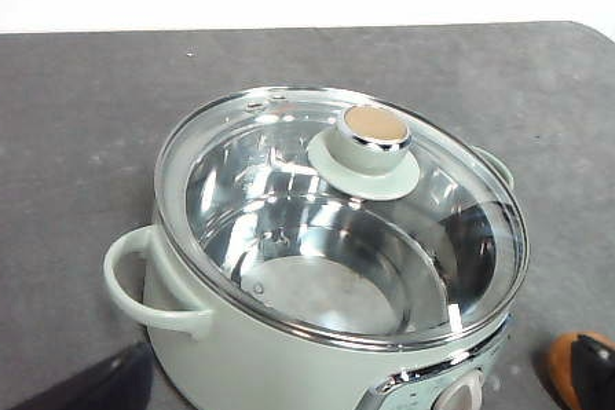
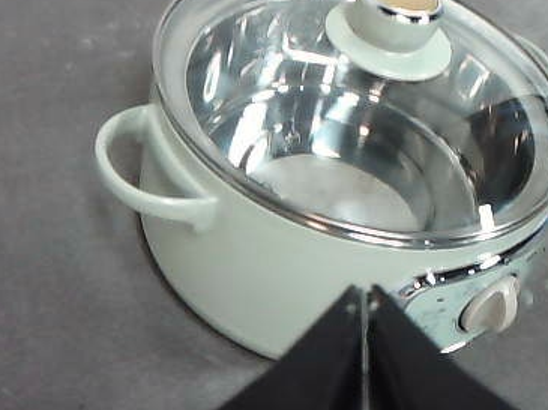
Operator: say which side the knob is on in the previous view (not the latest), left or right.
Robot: Right
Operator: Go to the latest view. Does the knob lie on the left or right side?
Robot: Right
